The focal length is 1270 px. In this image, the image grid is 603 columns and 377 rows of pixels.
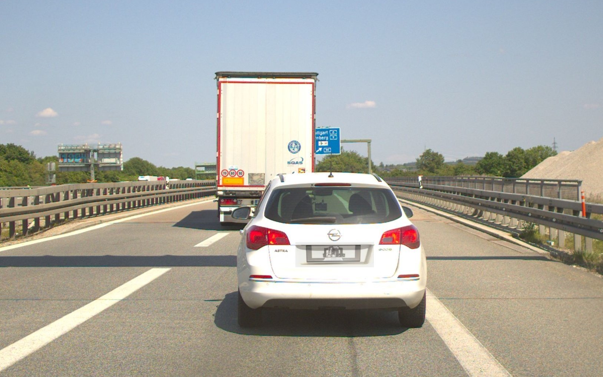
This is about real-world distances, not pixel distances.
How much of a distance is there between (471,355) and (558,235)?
17.4 meters

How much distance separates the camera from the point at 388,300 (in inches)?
416

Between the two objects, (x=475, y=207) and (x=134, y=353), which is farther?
(x=475, y=207)

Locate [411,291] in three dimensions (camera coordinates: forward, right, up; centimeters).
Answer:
(1059, 92, -85)

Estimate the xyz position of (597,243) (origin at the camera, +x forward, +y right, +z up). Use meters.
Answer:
(22.47, 5.24, -0.97)

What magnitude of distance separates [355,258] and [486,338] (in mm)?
1512

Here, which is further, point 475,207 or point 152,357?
point 475,207

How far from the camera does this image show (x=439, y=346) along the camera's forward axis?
10.7 meters

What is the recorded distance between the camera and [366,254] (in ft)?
35.2

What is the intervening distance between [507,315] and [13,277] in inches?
309

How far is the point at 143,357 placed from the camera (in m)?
10.2

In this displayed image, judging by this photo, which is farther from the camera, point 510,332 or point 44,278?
point 44,278

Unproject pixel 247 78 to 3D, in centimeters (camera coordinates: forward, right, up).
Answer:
(3198, -137, 276)

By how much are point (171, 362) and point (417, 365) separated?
6.41 ft

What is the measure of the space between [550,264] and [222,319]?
28.3 ft

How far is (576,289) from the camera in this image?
15.8 m

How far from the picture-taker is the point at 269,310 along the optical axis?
10.7 m

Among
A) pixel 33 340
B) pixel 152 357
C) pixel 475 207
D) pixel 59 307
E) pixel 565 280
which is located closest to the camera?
pixel 152 357

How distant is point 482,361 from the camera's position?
9978mm

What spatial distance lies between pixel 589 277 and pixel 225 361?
29.0 feet

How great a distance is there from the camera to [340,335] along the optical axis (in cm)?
1142

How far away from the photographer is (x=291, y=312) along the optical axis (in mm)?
10682

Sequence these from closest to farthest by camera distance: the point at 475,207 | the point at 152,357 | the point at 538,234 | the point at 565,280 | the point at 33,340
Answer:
the point at 152,357 < the point at 33,340 < the point at 565,280 < the point at 538,234 < the point at 475,207
